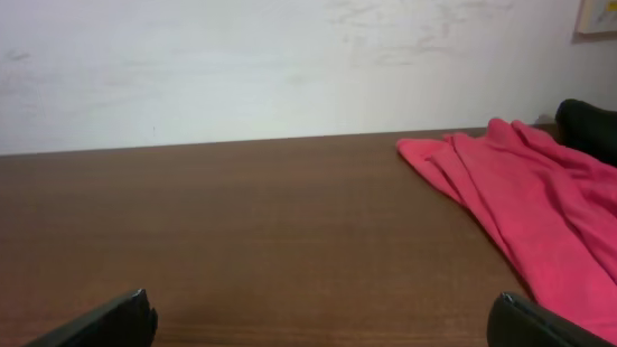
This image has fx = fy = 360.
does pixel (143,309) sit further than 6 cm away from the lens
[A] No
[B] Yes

B

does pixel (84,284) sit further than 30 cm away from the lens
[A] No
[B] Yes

B

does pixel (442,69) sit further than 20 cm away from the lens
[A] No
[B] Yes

B

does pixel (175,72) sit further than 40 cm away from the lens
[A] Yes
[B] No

A

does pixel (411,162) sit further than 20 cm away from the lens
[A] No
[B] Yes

B

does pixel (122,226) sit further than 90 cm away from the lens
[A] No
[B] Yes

A

